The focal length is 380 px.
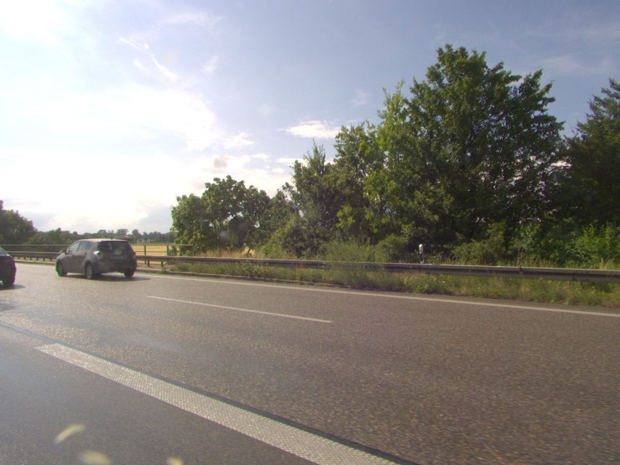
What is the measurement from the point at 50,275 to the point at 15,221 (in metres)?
52.3

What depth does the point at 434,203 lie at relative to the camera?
14.9 metres

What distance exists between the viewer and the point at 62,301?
9741 mm

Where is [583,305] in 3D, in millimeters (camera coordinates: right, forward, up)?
(6386, 8864, -1634)

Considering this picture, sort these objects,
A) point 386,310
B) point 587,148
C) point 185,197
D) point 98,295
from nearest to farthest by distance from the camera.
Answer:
point 386,310 → point 98,295 → point 587,148 → point 185,197

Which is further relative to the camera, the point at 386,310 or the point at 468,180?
the point at 468,180

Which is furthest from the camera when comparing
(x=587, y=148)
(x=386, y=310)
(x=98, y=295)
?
(x=587, y=148)

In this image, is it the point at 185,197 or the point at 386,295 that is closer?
the point at 386,295

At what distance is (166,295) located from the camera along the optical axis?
1070cm

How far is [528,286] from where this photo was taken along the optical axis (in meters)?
10.3

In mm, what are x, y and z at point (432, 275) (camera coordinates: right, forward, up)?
(3666, 11474, -1251)

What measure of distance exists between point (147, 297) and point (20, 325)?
137 inches

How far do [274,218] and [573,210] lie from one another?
635 inches

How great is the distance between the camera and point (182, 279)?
15.5 m

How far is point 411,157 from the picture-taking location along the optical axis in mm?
18996

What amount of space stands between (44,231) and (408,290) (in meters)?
67.2

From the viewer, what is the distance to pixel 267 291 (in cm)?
1164

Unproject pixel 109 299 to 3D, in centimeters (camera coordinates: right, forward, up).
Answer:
(-521, 1002, -168)

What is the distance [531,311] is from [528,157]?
10742mm

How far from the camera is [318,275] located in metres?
13.9

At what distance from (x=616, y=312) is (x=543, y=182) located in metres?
7.77

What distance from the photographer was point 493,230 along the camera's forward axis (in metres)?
13.2

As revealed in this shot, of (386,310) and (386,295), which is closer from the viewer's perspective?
(386,310)
